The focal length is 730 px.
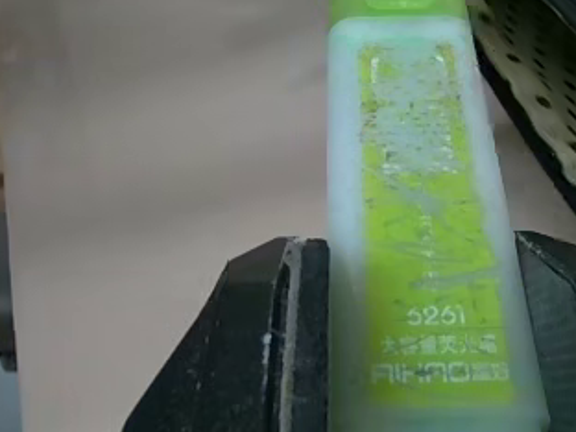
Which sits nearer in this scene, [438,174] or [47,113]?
[438,174]

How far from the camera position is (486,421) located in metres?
0.074

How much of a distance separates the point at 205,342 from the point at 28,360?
0.168 meters

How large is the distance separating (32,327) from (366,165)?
0.160 meters

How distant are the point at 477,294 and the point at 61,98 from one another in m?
0.235

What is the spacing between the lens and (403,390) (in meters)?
0.078

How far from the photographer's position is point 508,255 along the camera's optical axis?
0.289 feet

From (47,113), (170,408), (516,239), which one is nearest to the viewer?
(170,408)

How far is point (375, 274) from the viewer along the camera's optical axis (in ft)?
0.292

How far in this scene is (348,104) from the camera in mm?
111

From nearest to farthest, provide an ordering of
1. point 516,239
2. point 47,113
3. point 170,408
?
point 170,408 < point 516,239 < point 47,113

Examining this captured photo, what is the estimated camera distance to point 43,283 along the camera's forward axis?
237 mm

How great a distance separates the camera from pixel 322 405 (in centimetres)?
6.5

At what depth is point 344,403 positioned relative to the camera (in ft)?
0.259

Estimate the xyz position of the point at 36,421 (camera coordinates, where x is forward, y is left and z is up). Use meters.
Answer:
(0.212, 0.071, -0.058)

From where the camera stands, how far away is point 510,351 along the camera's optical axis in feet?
0.257

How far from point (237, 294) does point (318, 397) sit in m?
0.018

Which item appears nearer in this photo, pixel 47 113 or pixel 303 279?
pixel 303 279

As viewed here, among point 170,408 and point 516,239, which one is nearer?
point 170,408

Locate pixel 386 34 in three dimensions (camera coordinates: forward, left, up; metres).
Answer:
(0.119, -0.017, 0.030)

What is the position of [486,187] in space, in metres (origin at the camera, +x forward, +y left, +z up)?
(0.097, -0.027, 0.004)

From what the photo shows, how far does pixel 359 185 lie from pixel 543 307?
30 millimetres
